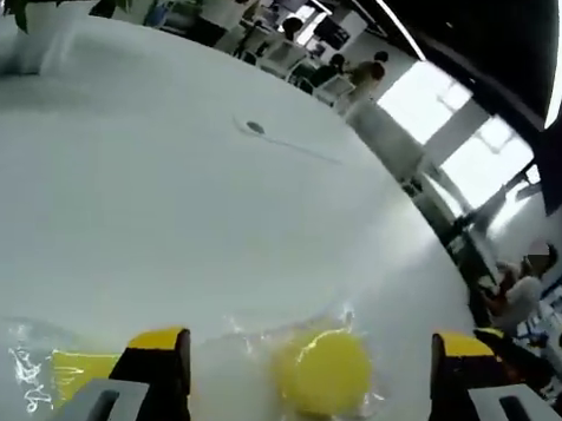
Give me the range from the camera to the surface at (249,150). About 403 millimetres
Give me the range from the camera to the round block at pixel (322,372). About 154 millimetres
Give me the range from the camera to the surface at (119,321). About 138 millimetres
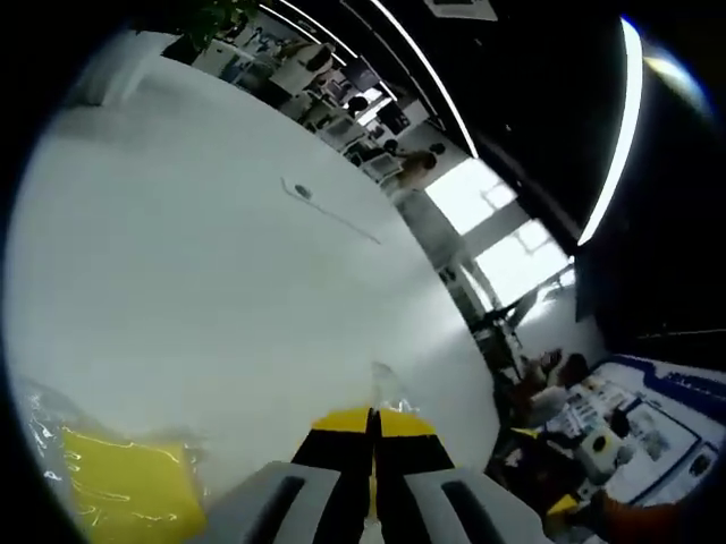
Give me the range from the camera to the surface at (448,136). About 4942 millimetres
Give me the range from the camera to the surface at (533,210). About 3861 millimetres
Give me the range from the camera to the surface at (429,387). About 363 millimetres
